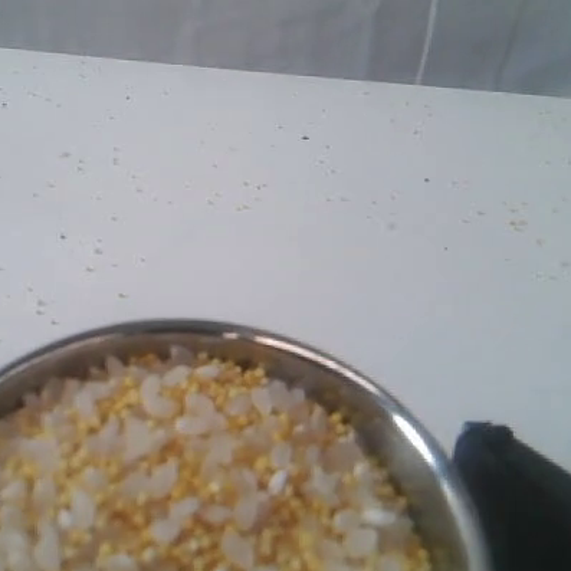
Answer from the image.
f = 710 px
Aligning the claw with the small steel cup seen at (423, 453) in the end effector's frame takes 29 millimetres to the right and 20 millimetres up.
